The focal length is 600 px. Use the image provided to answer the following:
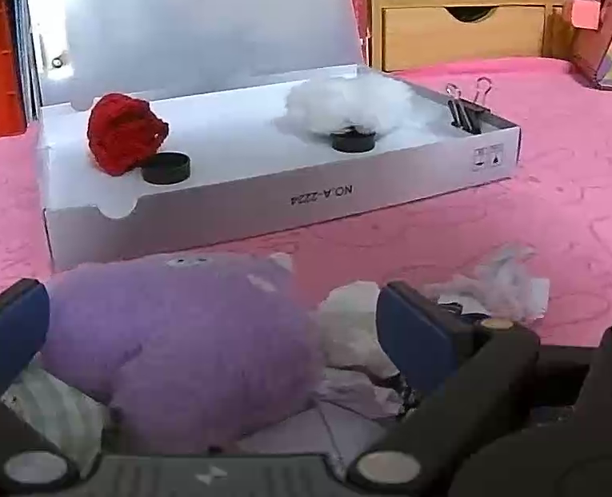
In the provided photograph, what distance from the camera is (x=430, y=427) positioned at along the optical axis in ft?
0.250

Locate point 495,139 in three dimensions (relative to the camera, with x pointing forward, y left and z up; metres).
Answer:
(0.369, -0.124, 0.066)

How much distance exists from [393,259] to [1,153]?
0.342m

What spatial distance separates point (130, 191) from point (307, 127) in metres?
0.150

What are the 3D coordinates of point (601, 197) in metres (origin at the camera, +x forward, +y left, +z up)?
(0.366, -0.199, 0.026)

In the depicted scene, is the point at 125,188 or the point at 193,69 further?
the point at 193,69

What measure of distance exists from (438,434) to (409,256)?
0.773 ft

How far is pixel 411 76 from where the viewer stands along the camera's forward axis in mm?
629

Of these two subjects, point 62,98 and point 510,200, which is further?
point 62,98

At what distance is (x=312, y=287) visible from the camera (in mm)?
284

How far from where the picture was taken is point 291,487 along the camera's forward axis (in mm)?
63

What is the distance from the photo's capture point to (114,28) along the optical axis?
0.478 meters

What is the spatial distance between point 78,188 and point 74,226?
10.8 centimetres

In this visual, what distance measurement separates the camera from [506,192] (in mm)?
375

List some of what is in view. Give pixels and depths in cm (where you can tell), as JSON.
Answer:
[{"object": "purple plush", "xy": [183, 344]}, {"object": "open white box", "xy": [295, 200], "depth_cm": 32.3}, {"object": "red yarn ball", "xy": [127, 133], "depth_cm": 38.9}, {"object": "white cotton tuft", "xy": [347, 105], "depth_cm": 44.0}]

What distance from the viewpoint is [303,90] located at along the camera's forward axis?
1.479ft

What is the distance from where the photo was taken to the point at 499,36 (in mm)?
659

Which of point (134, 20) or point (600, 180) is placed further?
point (134, 20)
